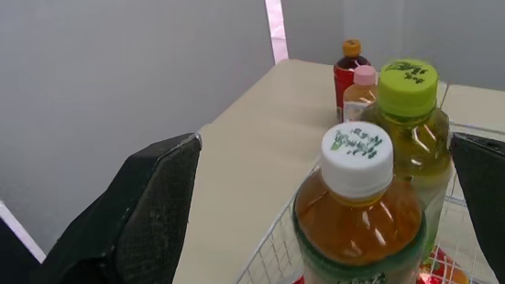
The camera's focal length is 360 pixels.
Estimate the width of the lime cap at (408, 81): is it below 6 centimeters? Answer: Yes.
Could you work out how the lime cap at (408, 81) must move to reach the yellow bottle at (406, 111), in terms of the camera's left/right, up/down and forward/back? (Unit: centimeters) Answer: 0.0 centimeters to the left, then 1.5 centimeters down, then 0.2 centimeters forward.
